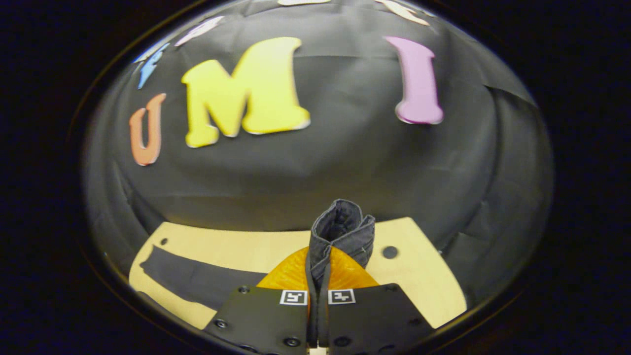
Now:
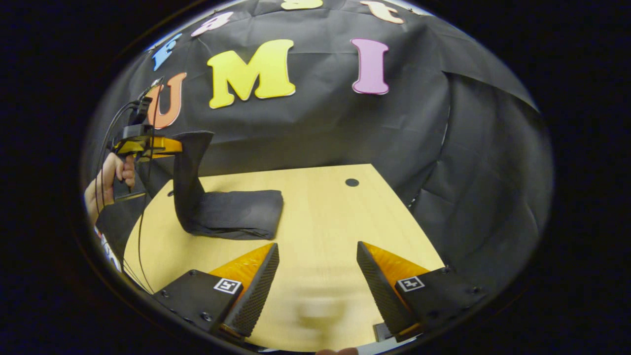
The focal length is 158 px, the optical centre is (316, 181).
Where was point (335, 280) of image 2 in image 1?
out of view
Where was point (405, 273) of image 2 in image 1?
on the gripper
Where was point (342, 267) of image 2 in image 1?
out of view
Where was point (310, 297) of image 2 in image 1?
out of view
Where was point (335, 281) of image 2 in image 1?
out of view
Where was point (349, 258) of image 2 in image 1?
out of view
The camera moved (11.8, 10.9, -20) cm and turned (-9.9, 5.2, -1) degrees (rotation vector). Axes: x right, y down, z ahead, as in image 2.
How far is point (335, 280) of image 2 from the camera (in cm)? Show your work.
Same point in image 1: out of view, so can't triangulate
Depth ≈ 28.6 cm
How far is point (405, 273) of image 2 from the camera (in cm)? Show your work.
Same point in image 1: it moves with the camera, so can't triangulate
Depth ≈ 8.0 cm
